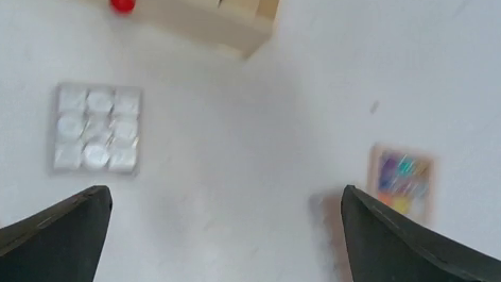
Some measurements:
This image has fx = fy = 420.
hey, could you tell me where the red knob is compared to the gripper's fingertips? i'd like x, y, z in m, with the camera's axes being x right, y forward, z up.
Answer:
(-0.083, 0.158, 0.129)
